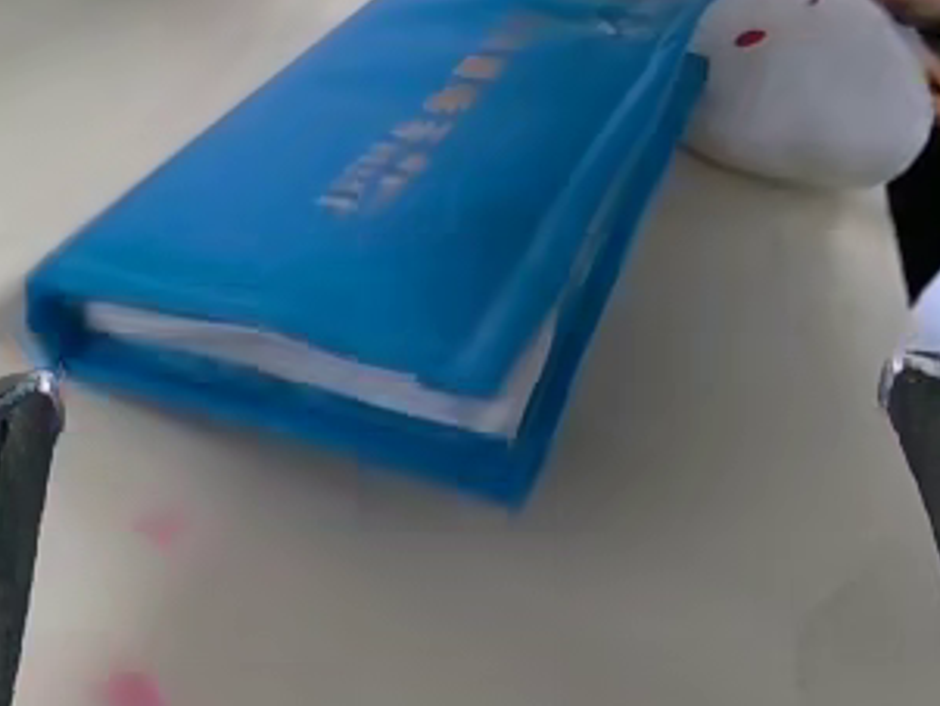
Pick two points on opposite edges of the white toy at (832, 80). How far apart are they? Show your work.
Real span ≈ 4.9 cm
Opposite edges: (712, 73), (926, 87)
Apparent span = √((926 − 712)² + (87 − 73)²) = 214 px
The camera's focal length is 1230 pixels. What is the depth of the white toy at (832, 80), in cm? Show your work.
Distance = focal length × real span / apparent span = 1230 × 4.9 / 214 = 28.2 cm
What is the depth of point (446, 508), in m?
0.202
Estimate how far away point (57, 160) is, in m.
0.260
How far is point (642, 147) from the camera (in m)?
0.249
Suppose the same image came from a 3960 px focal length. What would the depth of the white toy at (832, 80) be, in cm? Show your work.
Distance = focal length × real span / apparent span = 3960 × 4.9 / 214 = 90.7 cm
